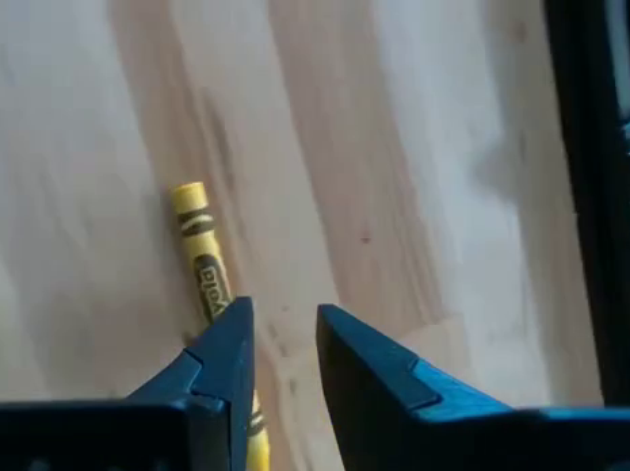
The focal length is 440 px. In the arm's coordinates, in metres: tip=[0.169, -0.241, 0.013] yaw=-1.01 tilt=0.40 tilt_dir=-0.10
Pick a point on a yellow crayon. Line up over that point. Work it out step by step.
Yellow crayon: at (207, 276)
Where the gripper would land: (269, 302)
Error right in the image ≈ -0.018 m
Error up in the image ≈ 0.009 m
Image right, in the arm's axes = (cos(yaw), sin(yaw)) = (cos(-1.01), sin(-1.01)) = (0.532, -0.847)
Image up, in the arm's axes = (-sin(yaw), cos(yaw)) = (0.847, 0.532)
Move = error right * image right + error up * image up = -0.018 * (0.532, -0.847) + 0.009 * (0.847, 0.532) = (-0.002, 0.020) m
Goal = tip + move = (0.169, -0.241) + (-0.002, 0.020) = (0.167, -0.221) m
Distance to move = sqrt((-0.002)^2 + 0.020^2) = 0.02010 m
Lined up before the move (within 0.02 m)? 0.02010 >= 0.02, so no
